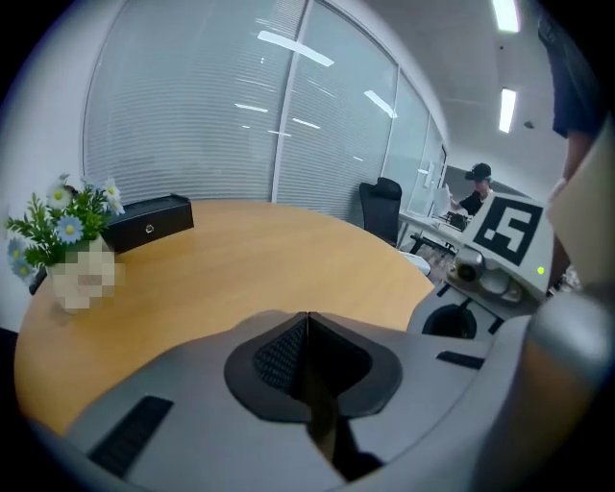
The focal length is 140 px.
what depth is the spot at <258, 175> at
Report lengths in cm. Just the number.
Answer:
78.2
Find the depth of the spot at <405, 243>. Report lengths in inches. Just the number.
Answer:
93.7
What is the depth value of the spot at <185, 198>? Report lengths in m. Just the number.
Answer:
0.325
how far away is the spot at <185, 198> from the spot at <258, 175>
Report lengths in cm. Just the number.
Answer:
53.6
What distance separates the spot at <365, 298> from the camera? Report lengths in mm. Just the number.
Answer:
224
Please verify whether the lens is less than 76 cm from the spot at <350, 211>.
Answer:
No
